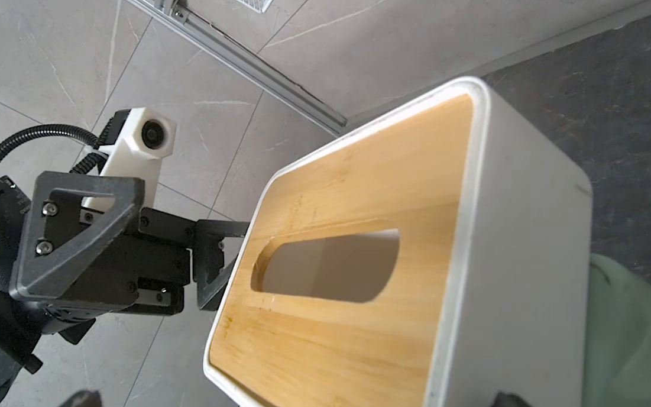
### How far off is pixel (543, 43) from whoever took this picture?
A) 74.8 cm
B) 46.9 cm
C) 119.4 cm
B

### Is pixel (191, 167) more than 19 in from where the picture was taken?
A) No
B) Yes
B

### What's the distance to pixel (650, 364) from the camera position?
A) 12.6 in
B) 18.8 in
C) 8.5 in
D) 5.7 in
D

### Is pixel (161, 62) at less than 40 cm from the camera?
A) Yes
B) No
B

